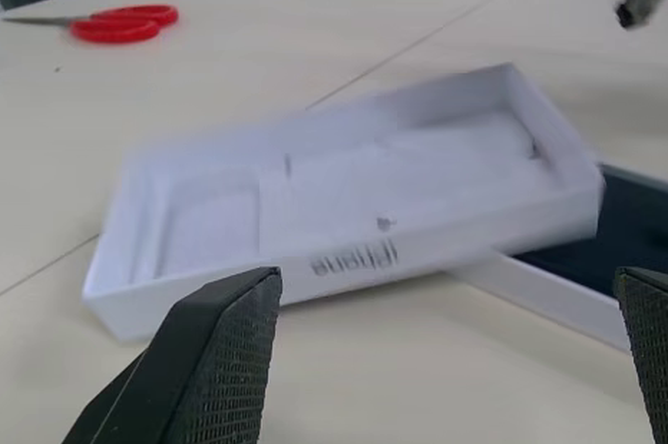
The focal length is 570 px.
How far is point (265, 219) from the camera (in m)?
0.256
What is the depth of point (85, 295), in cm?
19.9
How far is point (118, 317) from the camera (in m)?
0.205
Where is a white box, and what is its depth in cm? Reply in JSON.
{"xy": [417, 179], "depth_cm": 26.1}
